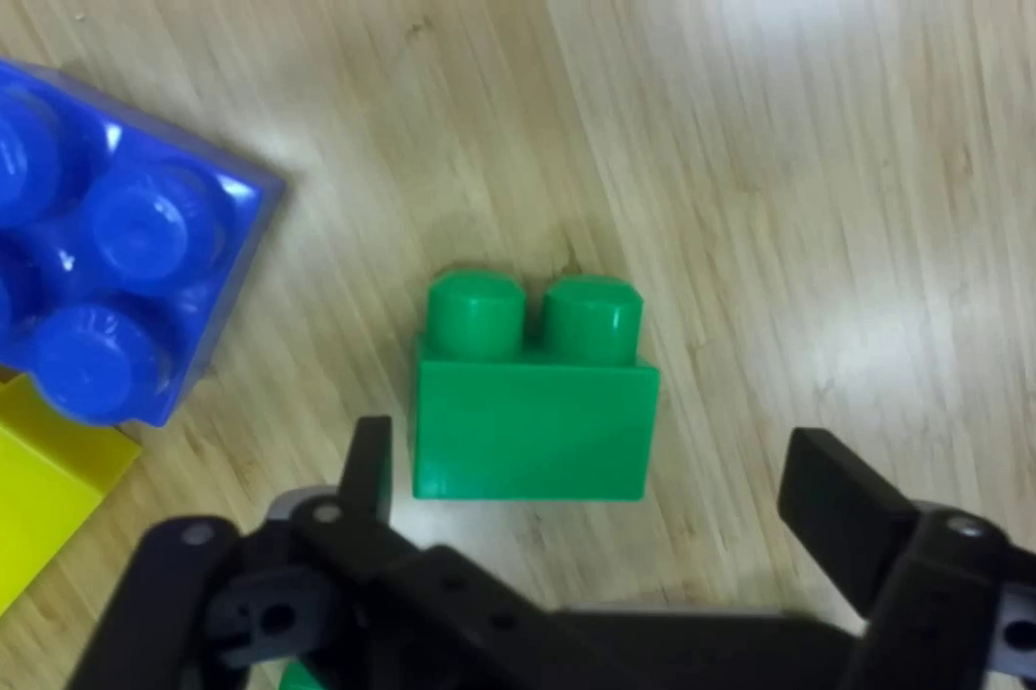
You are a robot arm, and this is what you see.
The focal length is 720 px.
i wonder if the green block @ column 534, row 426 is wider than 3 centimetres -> yes
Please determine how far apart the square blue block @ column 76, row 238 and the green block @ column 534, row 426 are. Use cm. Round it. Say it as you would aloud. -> eleven centimetres
